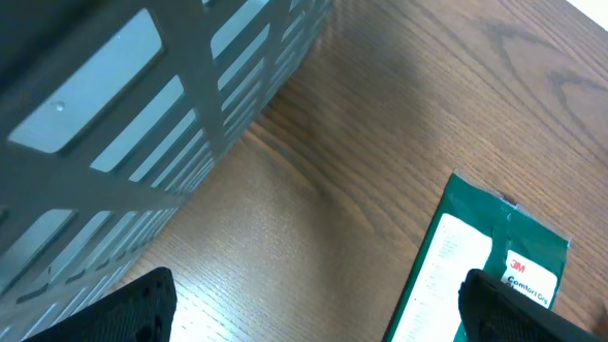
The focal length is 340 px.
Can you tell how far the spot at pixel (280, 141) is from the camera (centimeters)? 29.5 centimeters
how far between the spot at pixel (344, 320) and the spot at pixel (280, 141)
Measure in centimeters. 16.1 centimeters
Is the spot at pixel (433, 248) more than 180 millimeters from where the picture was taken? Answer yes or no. Yes
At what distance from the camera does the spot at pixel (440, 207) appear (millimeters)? 305 millimeters
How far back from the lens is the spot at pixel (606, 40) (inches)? 14.6 inches
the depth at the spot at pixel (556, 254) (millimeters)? 312 millimeters
